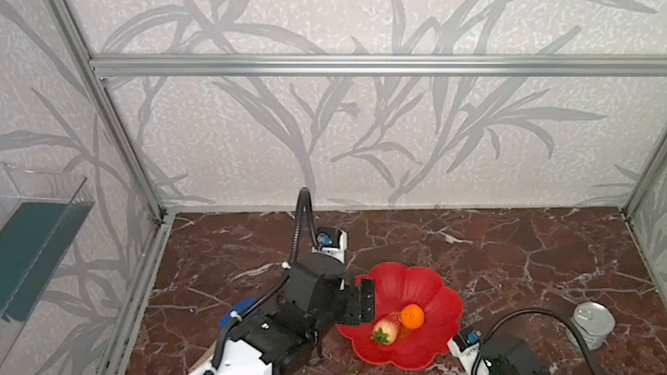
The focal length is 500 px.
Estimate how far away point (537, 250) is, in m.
1.167
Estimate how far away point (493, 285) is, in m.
1.097
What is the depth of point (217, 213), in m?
1.237
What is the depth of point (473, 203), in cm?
127.8
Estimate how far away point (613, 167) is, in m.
1.200
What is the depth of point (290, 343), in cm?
58.4
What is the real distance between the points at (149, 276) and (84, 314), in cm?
17.6
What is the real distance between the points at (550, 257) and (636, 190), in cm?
29.5
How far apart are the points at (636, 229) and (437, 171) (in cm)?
53.7
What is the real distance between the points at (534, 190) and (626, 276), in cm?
29.8
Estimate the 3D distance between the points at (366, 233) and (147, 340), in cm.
53.1
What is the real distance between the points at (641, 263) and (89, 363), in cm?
121.5
